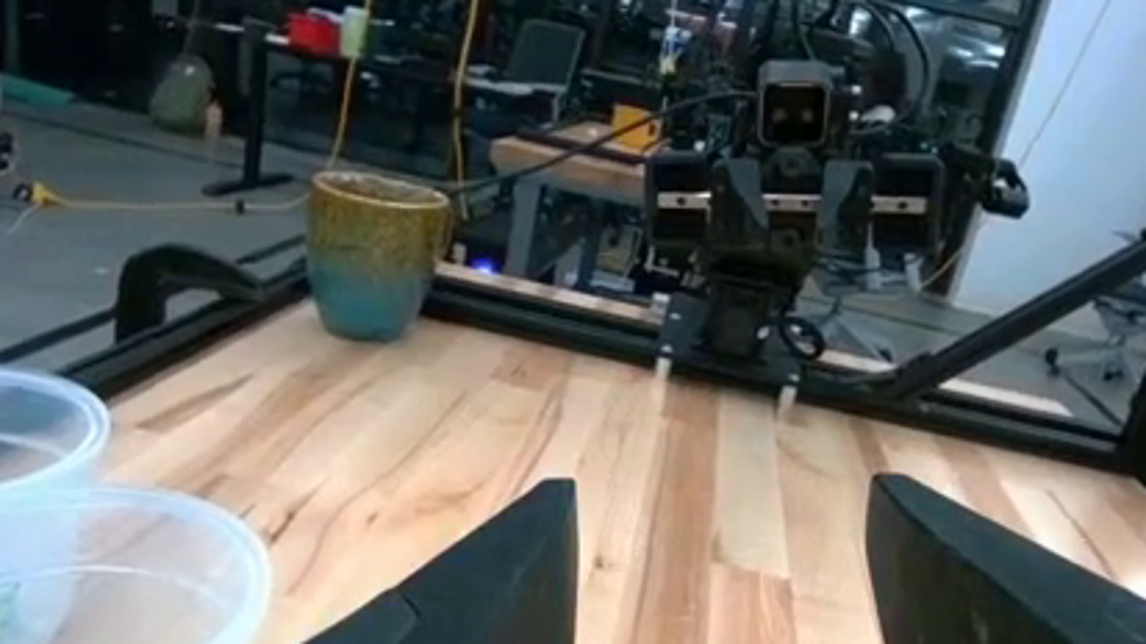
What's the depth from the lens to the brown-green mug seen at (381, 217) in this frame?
Along the camera's viewing axis, the brown-green mug seen at (381, 217) is 26.1 inches out.
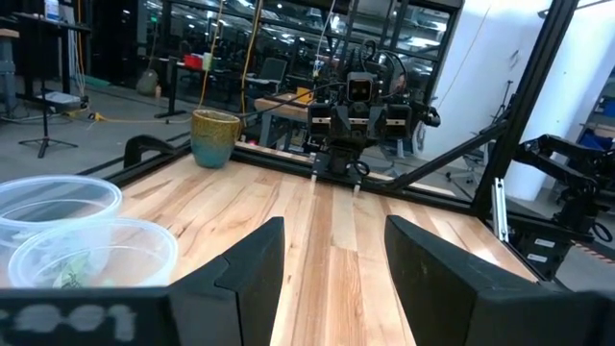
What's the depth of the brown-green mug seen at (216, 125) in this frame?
Along the camera's viewing axis, the brown-green mug seen at (216, 125) is 26.1 inches out.
